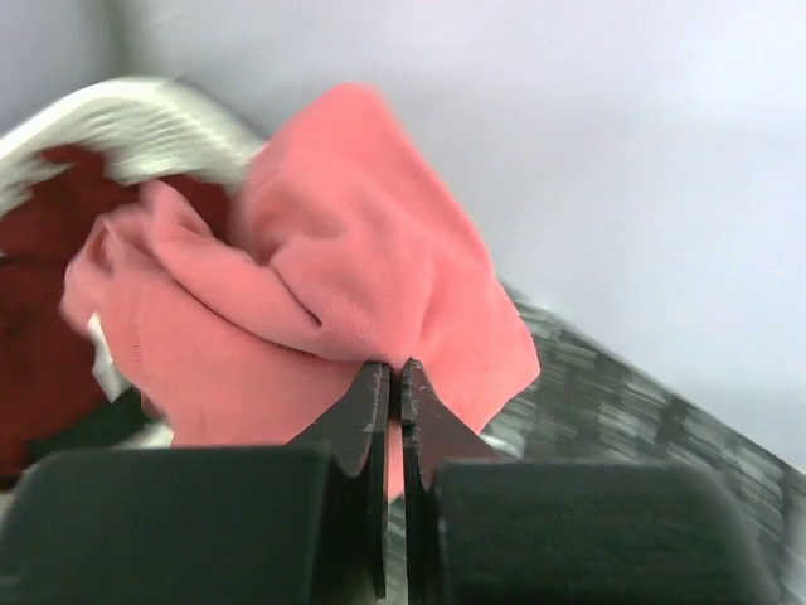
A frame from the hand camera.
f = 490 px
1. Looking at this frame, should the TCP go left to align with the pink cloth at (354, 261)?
yep
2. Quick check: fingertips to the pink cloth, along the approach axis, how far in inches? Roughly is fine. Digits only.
1
